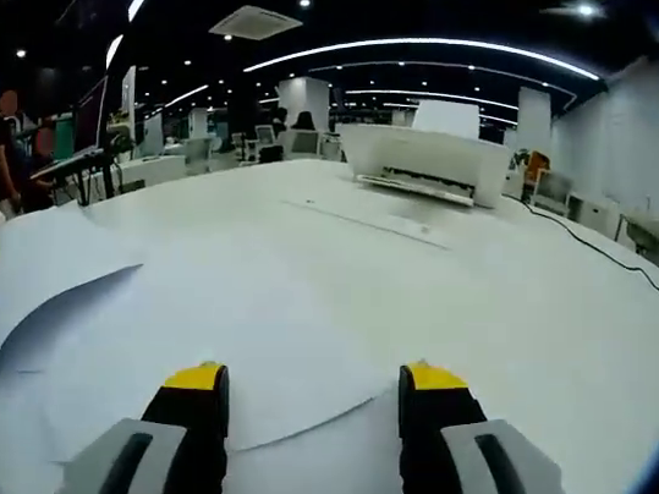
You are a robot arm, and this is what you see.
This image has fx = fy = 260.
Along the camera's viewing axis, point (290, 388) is 115 millimetres out.
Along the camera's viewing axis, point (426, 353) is 139 millimetres out.
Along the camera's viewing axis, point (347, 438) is 91 millimetres out.
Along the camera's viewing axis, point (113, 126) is 2086 millimetres out.
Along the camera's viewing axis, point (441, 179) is 578 millimetres out.
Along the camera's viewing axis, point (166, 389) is 71 millimetres out.
